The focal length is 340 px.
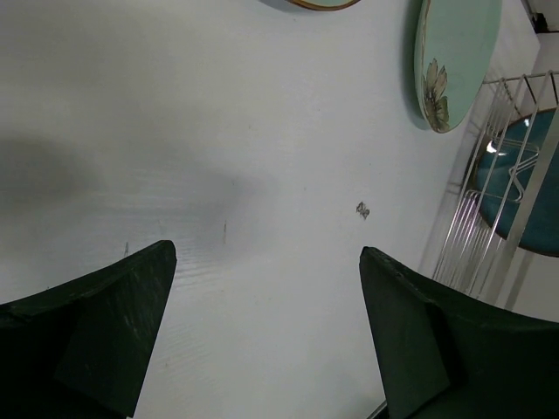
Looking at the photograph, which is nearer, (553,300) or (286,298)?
(286,298)

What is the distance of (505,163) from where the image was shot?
50.1 centimetres

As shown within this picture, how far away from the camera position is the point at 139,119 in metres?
0.162

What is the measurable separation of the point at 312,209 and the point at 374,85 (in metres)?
0.121

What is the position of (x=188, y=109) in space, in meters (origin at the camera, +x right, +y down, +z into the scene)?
(-0.048, -0.054, 0.178)

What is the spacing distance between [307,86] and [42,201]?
17.3 cm

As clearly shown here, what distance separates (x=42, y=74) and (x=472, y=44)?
17.25 inches

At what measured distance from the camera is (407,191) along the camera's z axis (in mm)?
414

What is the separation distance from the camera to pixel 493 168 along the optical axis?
0.501 metres

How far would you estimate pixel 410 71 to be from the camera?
333 mm

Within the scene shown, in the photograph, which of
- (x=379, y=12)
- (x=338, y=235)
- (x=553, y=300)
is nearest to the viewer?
(x=379, y=12)

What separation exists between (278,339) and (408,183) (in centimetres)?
23.8

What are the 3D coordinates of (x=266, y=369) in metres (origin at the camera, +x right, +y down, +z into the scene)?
(-0.011, 0.142, 0.308)

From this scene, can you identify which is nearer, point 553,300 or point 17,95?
point 17,95

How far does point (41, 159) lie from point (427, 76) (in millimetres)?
341

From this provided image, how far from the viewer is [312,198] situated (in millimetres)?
280

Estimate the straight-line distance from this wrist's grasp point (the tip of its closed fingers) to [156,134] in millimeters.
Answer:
81

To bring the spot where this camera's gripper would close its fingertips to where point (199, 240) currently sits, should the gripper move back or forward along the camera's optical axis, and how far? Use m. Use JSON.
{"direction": "forward", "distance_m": 0.060}

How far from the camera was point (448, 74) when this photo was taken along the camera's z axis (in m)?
0.380

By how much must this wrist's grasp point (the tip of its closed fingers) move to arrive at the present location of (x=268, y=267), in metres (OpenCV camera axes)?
(-0.002, 0.026, 0.116)

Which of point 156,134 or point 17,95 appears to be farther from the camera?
point 156,134

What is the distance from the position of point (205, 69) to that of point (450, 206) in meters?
0.492

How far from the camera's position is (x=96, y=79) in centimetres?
14.4

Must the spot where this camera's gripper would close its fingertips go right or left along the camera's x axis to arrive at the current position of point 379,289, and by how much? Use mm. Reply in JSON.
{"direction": "right", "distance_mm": 41}

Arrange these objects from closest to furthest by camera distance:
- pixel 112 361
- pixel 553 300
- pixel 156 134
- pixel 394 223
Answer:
pixel 112 361 → pixel 156 134 → pixel 394 223 → pixel 553 300

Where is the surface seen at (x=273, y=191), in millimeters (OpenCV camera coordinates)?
(-4, -15, 244)

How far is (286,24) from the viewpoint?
0.681 feet
